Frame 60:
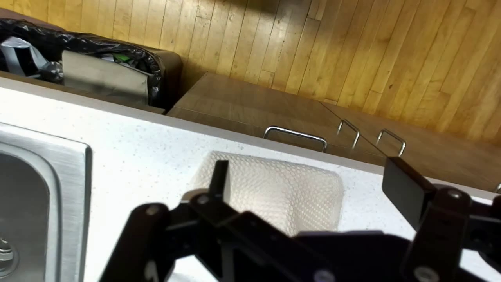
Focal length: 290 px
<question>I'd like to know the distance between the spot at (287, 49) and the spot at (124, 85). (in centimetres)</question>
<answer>59.5 cm</answer>
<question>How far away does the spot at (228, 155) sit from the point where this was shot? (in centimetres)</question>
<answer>34.0 cm</answer>
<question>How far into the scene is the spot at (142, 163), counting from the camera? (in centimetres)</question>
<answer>34.5 cm</answer>
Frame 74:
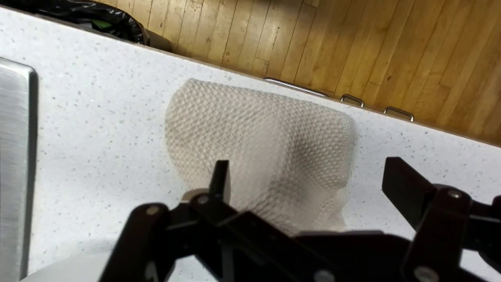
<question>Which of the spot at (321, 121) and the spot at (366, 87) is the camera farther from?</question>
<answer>the spot at (366, 87)</answer>
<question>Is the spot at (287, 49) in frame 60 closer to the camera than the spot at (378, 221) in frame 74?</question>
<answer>nope</answer>
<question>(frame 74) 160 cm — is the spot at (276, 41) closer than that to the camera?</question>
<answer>yep</answer>
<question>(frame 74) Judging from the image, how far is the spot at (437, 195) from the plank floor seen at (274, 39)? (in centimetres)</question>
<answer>94.4 cm</answer>
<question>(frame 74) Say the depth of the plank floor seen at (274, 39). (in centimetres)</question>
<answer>98.6 cm</answer>
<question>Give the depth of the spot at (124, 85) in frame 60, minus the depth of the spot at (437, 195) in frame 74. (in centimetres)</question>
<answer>54.5 cm</answer>
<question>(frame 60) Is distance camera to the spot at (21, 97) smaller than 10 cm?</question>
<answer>nope</answer>
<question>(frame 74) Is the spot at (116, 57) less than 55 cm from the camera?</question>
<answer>yep</answer>
